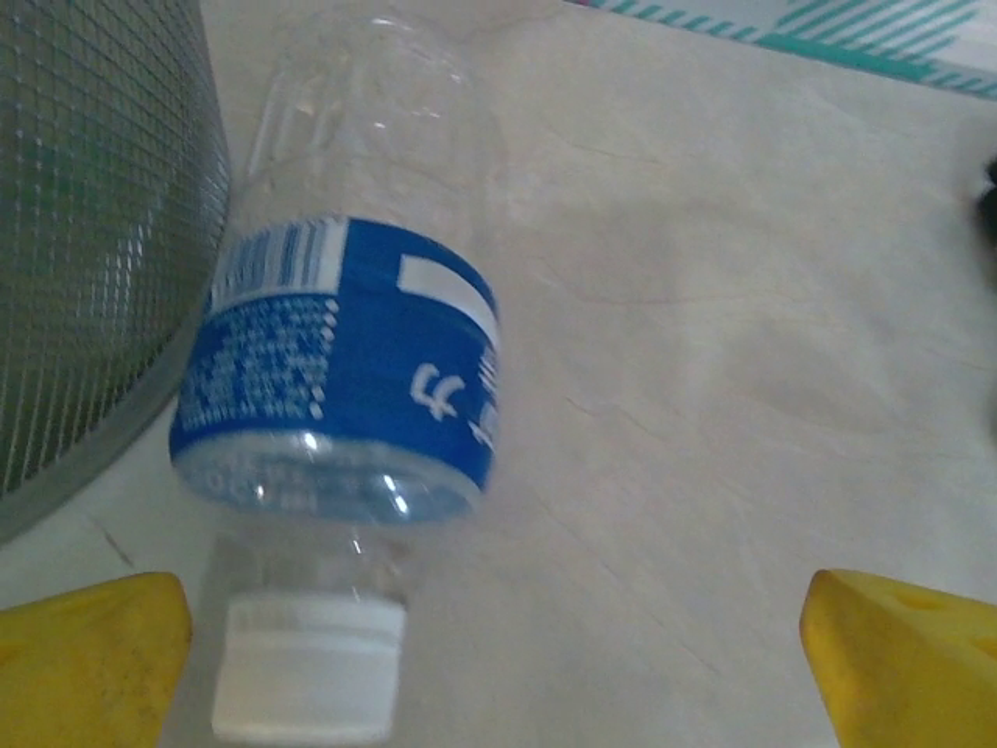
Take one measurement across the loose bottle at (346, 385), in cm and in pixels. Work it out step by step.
Physical size ≈ 5.8 cm
Edge pixels: (196, 342), (495, 428)
Apparent size = √((495 − 196)² + (428 − 342)²) = 311 px
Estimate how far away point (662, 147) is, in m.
0.235
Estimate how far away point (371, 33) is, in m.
0.152
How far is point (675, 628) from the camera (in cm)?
15.2
